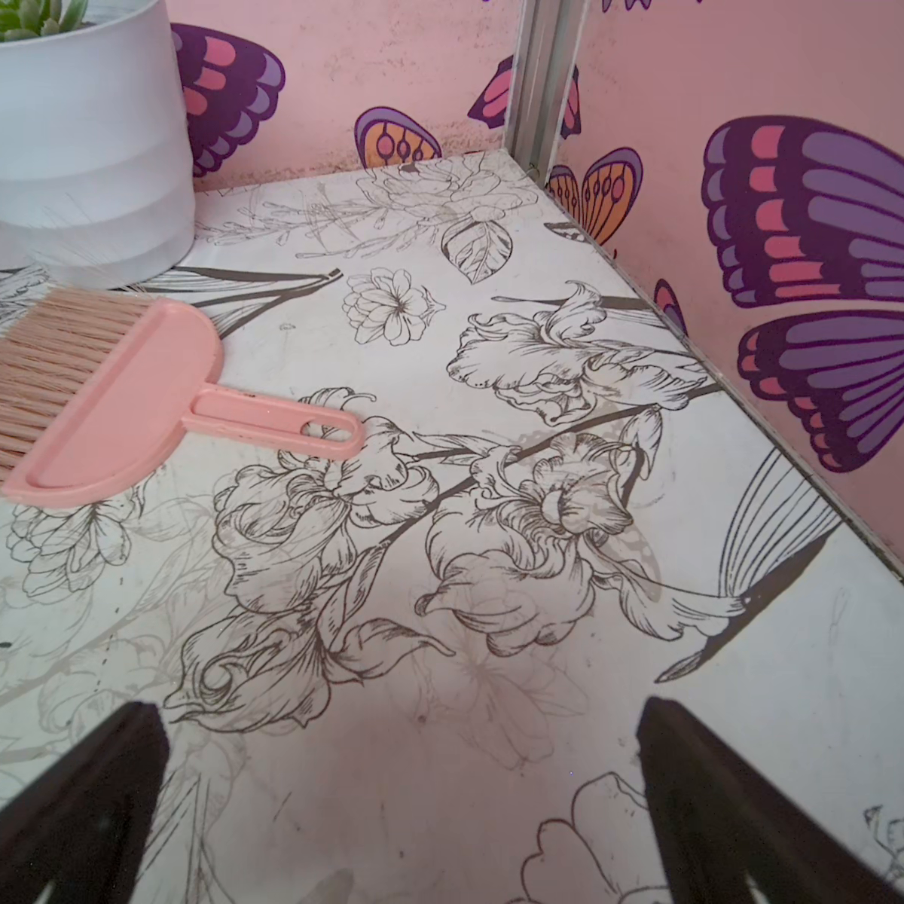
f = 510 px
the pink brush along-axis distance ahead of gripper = 14.1 centimetres
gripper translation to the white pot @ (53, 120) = 15.0 centimetres left, 10.6 centimetres up, 18.8 centimetres forward
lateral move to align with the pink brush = 14.7 centimetres left
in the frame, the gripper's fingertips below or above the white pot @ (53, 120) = below
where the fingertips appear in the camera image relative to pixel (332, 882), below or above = above
